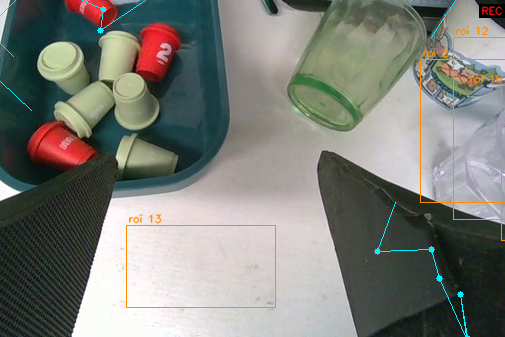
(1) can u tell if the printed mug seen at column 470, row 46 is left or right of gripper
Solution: right
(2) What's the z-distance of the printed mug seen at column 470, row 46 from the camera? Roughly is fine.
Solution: approximately 26 cm
